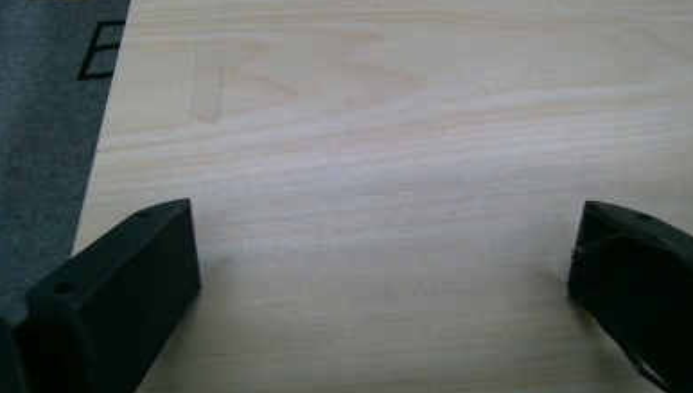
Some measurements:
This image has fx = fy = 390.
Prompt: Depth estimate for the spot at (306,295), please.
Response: ~0.098 meters.

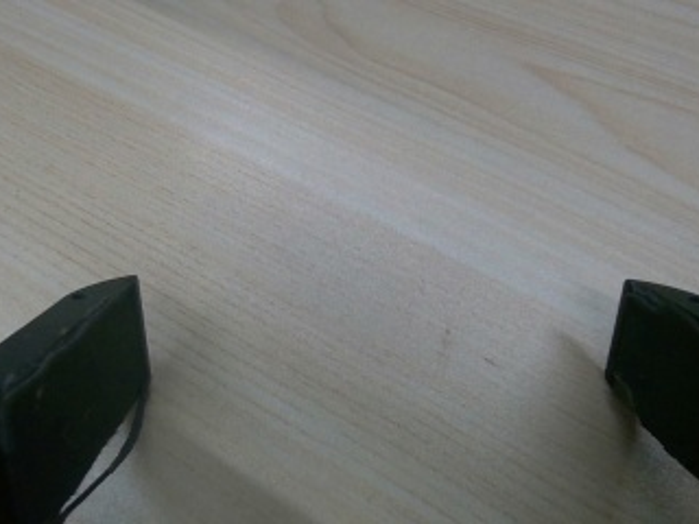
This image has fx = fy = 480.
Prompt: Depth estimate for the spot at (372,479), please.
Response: ~0.088 meters.

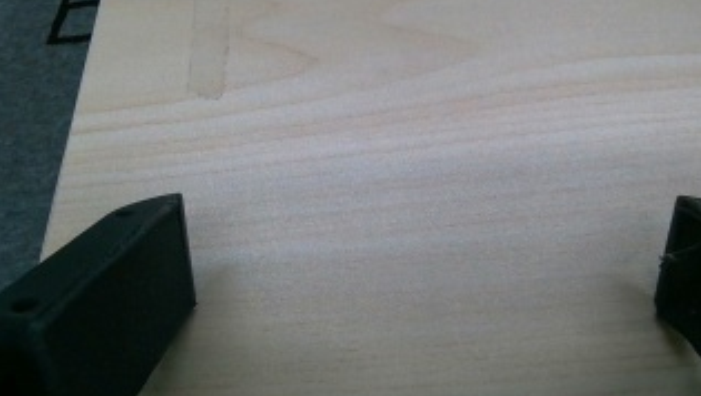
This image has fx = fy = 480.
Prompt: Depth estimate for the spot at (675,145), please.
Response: ~0.108 meters.

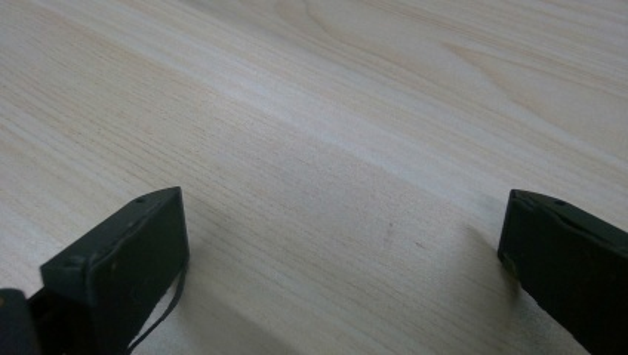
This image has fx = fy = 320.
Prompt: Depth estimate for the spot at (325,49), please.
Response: ~0.136 meters.

